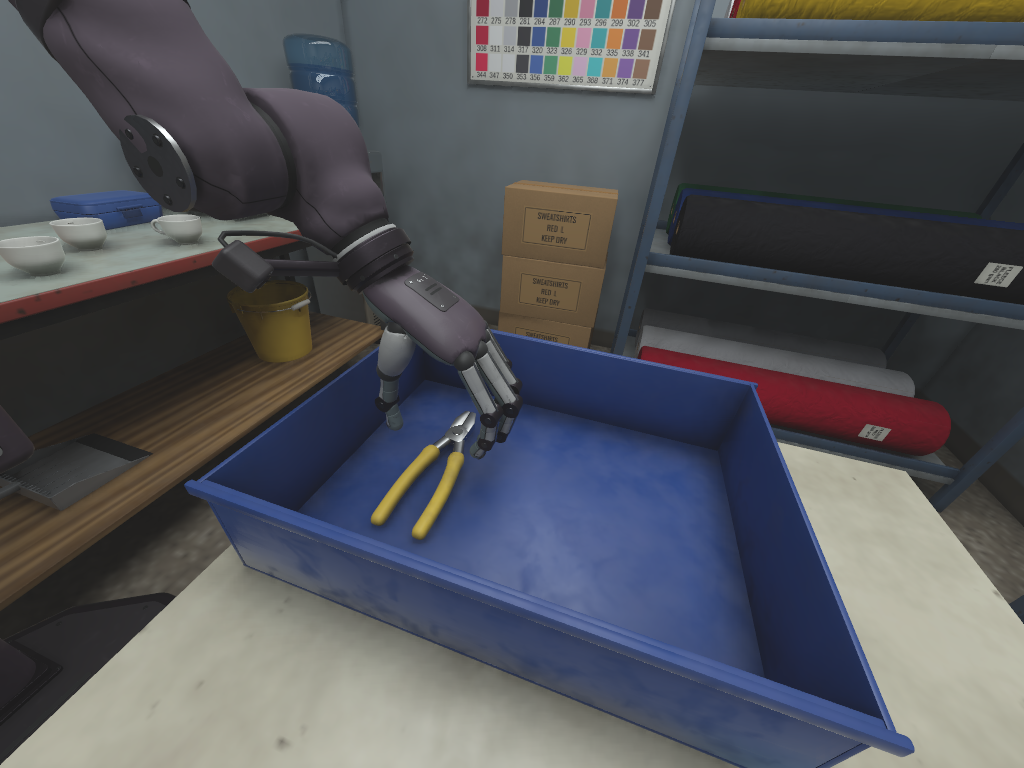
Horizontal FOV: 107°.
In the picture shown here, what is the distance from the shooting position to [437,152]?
2.13m

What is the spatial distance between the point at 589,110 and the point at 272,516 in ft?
7.17

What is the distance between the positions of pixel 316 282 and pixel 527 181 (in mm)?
1261

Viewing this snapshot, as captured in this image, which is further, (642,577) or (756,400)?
(756,400)

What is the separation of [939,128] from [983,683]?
7.318 feet

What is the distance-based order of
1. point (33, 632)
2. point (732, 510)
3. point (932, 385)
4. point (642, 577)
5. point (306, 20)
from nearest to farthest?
point (642, 577), point (732, 510), point (33, 632), point (306, 20), point (932, 385)

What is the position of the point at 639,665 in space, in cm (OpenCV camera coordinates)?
(6.8, 15.0, 20.2)

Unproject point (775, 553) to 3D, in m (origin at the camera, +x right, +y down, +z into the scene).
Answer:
(0.199, 0.128, 0.286)

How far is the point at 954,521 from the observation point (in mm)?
1433

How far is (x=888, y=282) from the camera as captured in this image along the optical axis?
47.34 inches

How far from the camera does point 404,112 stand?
6.813 feet

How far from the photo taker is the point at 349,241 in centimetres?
28.1

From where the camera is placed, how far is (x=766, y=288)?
1265mm

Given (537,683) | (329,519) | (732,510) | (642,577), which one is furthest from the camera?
(732,510)

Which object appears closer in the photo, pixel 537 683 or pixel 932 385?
pixel 537 683

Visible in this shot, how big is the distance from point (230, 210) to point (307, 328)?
1524mm

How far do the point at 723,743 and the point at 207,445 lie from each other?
4.612 ft

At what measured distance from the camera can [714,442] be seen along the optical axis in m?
0.45

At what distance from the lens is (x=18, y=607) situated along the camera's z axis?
97.9cm

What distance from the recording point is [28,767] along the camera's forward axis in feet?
0.68

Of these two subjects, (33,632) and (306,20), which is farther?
(306,20)

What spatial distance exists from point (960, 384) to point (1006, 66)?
149.4cm

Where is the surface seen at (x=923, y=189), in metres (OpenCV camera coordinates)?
(1.761, -0.832, 1.625)
